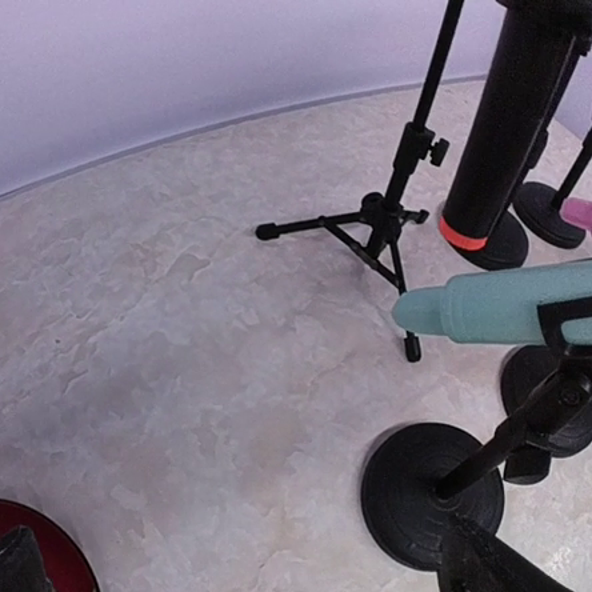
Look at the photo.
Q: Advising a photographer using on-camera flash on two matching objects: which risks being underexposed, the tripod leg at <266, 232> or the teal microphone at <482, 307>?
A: the tripod leg
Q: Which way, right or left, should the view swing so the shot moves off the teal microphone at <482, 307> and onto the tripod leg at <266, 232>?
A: left
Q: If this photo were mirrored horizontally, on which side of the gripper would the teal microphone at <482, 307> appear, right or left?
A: left
